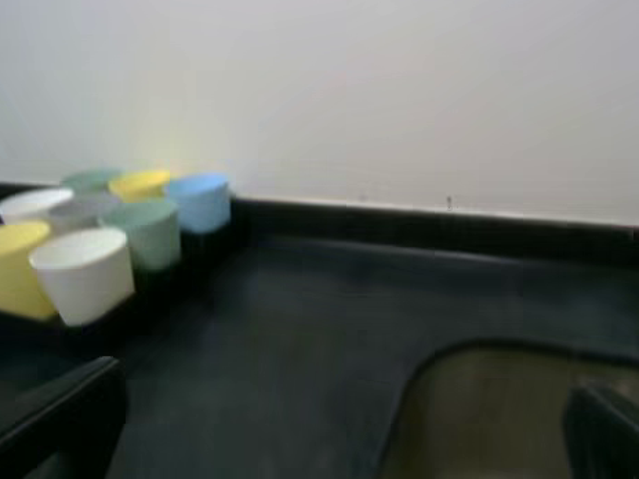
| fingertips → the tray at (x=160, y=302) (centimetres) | 39.9 |
